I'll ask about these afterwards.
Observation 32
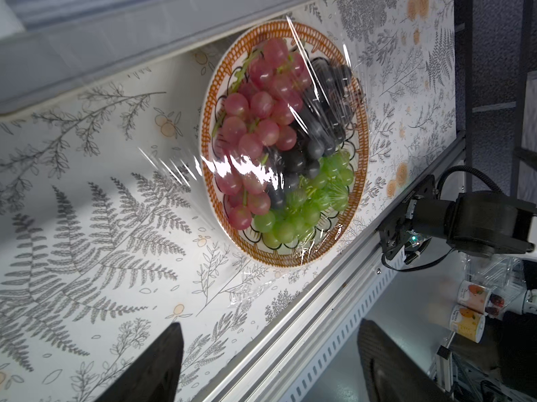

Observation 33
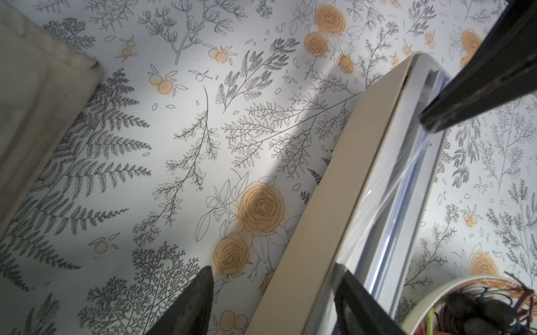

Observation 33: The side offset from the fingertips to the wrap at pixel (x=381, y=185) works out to 64 millimetres to the right.
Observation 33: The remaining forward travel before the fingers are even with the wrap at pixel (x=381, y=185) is 32 millimetres.
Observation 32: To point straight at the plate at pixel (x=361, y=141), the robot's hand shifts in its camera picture up.
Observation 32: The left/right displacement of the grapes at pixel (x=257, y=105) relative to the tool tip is 8 millimetres to the left.
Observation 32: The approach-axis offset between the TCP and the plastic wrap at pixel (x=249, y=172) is 102 millimetres.
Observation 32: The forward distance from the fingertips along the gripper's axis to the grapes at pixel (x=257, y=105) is 122 millimetres.
